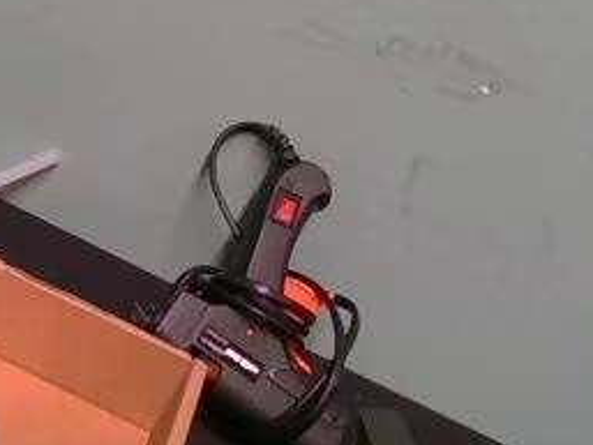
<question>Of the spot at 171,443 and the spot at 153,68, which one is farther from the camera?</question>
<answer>the spot at 153,68</answer>
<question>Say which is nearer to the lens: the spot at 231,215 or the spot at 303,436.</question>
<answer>the spot at 303,436</answer>
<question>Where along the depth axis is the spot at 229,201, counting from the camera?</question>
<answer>about 16.6 inches</answer>
